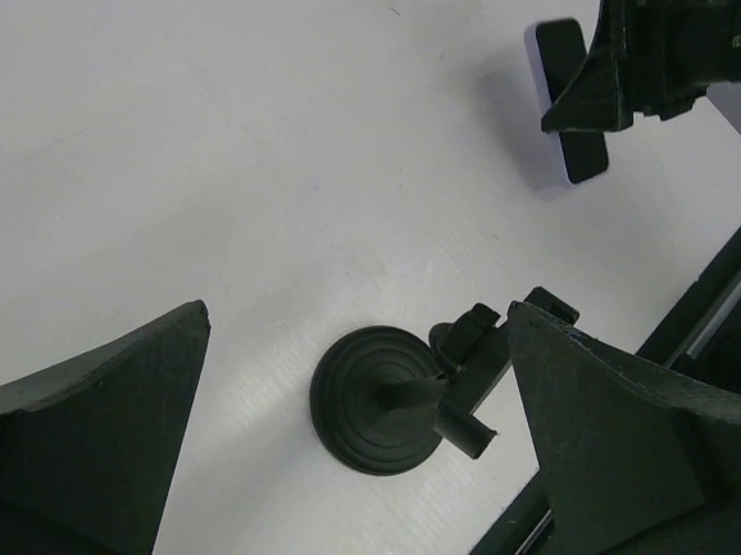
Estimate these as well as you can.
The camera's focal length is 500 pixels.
How much farther forward along the tool axis is the black phone stand at pixel (378, 404) than the fingertips? Tell me briefly.
Answer:
Looks like 73 mm.
Tell me the sideways offset of the black phone stand at pixel (378, 404) relative to the end effector. Tell me briefly.
Answer:
It's 14 mm to the right.
